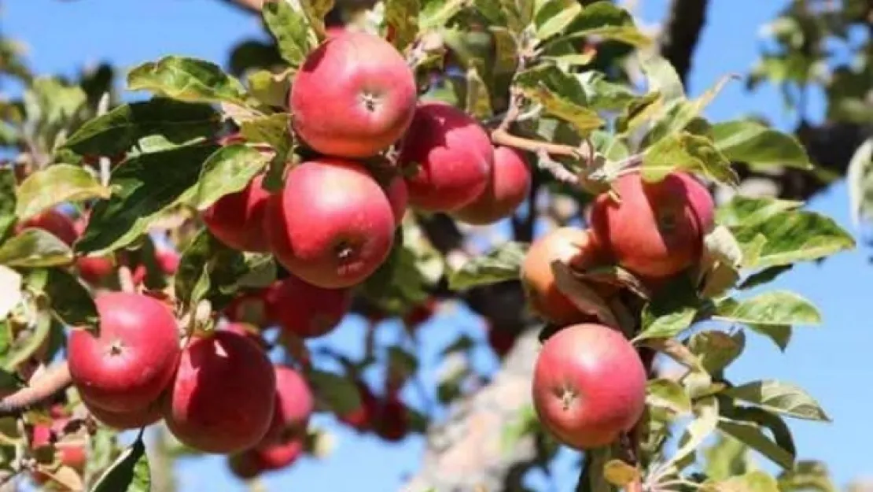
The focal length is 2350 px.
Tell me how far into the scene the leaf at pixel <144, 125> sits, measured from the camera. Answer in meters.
1.33
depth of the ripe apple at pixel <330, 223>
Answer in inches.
49
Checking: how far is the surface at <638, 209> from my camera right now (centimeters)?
131
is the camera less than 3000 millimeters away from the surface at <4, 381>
yep
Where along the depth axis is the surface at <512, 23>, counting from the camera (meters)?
1.42
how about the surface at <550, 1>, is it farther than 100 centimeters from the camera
yep
